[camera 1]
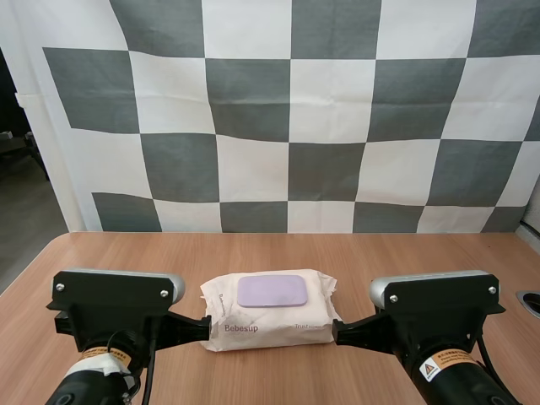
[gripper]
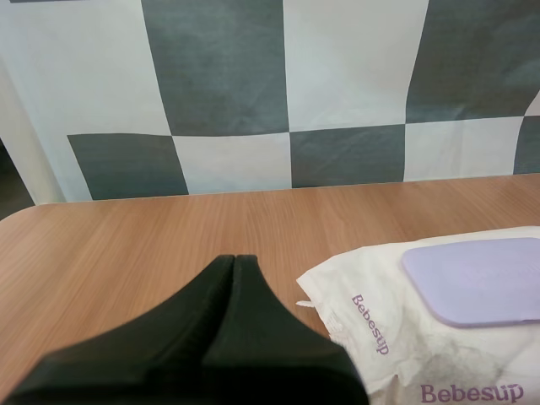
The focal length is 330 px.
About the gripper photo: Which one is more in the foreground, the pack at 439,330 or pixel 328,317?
pack at 439,330
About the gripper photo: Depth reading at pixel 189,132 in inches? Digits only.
18.2
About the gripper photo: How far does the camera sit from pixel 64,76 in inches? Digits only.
16.7
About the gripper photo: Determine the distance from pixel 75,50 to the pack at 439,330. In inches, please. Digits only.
19.3
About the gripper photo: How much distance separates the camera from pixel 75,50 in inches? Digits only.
16.0
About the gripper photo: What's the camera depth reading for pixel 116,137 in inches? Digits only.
18.5
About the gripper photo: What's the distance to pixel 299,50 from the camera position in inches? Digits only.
15.7
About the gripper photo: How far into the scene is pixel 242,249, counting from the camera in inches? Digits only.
16.6
